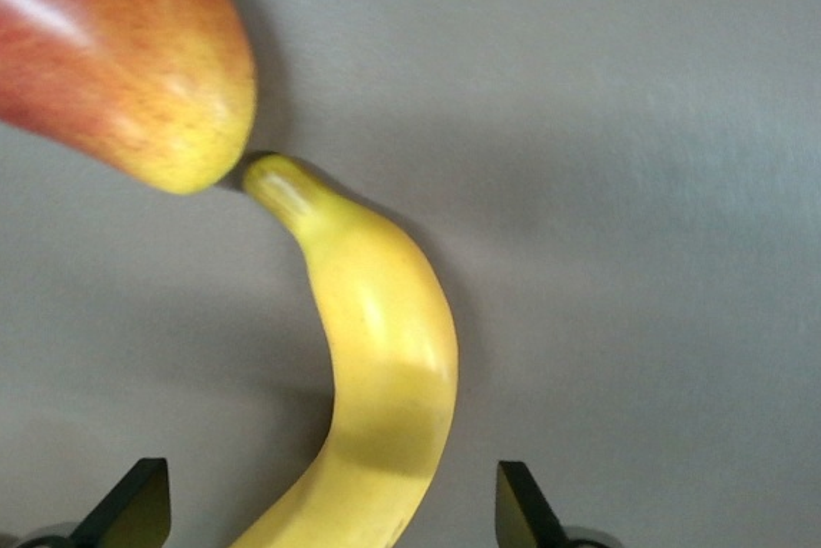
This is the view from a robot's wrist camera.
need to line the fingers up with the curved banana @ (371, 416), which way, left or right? The curved banana @ (371, 416)? right.
